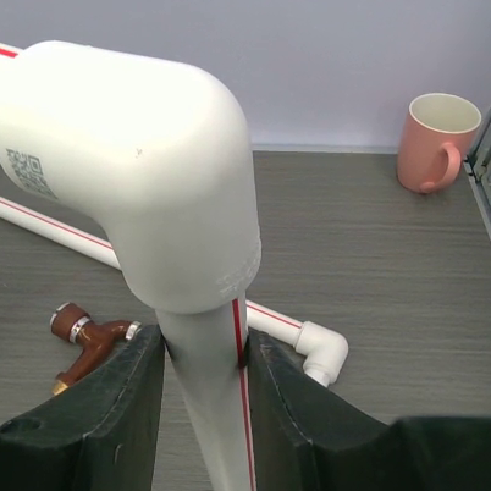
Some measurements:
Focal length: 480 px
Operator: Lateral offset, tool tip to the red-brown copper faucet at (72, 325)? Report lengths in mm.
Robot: 140 millimetres left
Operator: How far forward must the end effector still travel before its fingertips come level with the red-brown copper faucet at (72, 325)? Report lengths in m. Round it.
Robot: 0.20 metres
